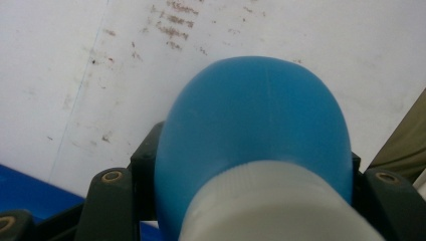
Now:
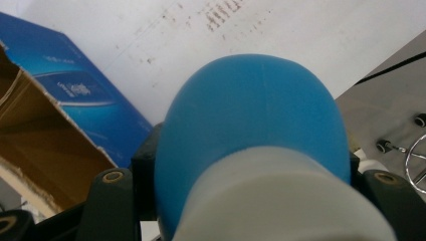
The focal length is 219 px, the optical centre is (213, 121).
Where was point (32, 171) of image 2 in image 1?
out of view
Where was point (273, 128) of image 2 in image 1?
moved
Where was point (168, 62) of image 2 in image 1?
[134, 129]
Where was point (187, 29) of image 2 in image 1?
[139, 65]
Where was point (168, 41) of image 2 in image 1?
[118, 97]
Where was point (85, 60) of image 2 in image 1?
[10, 181]
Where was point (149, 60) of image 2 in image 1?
[104, 138]
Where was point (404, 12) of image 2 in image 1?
out of view
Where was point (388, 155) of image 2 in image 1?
out of view
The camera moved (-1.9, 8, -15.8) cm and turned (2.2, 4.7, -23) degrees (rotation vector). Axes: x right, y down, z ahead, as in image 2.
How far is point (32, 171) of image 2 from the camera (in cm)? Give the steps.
Same point in image 1: out of view, so can't triangulate
Depth by eye: about 25.6 cm
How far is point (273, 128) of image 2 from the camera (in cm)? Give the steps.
Same point in image 1: it moved, so can't triangulate
Depth by eye: about 8.0 cm
